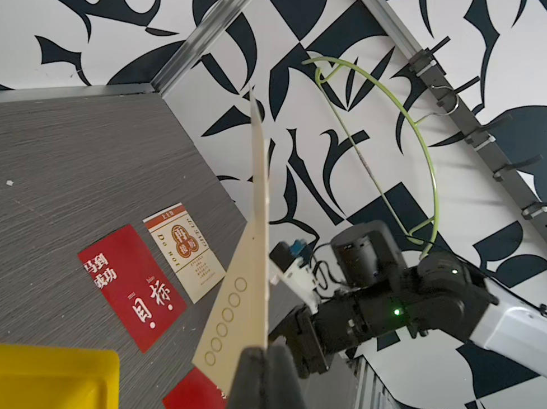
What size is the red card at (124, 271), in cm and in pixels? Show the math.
Real size: about 14.3 cm
Edges: (102, 239), (165, 329)
Size in the image = sqrt((165 - 102)^2 + (329 - 239)^2) = 110 px
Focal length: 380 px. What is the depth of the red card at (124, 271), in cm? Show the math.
Distance = focal length * real size / size in the image = 380 * 14.3 / 110 = 49.4 cm
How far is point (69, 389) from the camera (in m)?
0.174
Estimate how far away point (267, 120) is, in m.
0.828
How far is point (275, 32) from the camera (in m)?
0.784
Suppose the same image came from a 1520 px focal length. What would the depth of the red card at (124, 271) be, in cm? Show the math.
Distance = focal length * real size / size in the image = 1520 * 14.3 / 110 = 197.6 cm
